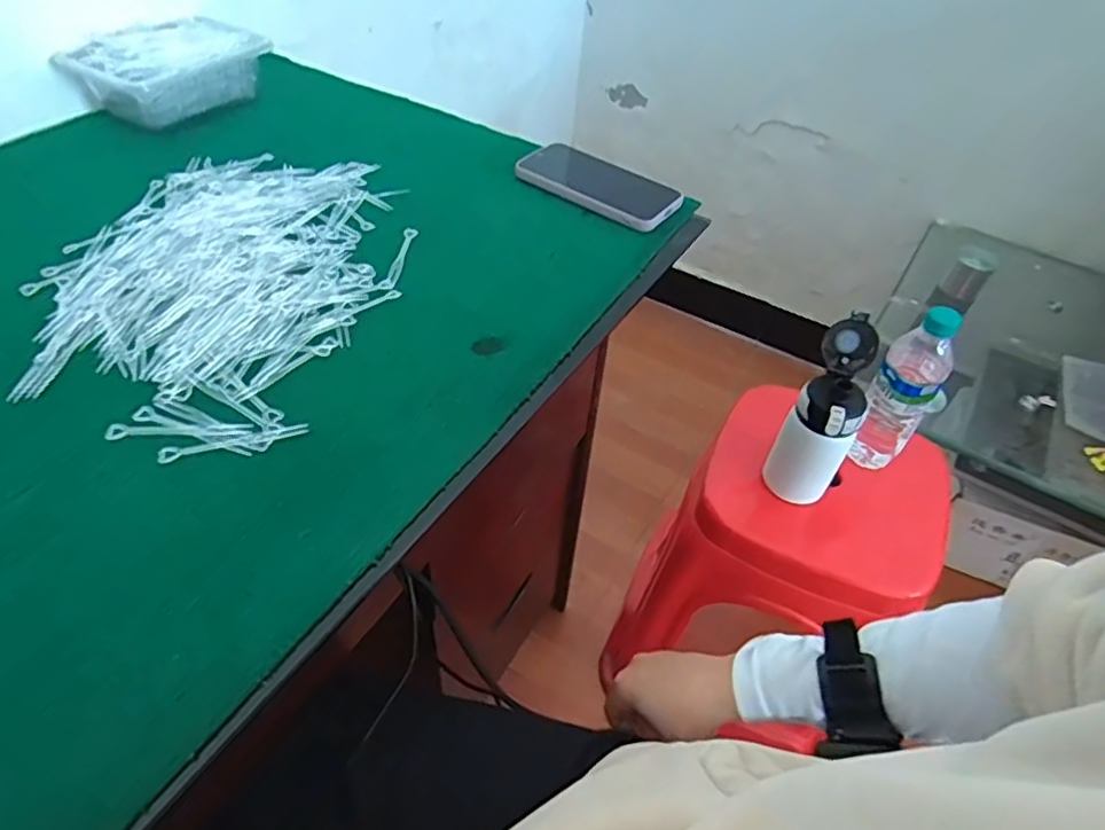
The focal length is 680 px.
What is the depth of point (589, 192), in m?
0.656
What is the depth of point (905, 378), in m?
0.756
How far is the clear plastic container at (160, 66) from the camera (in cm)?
71.2
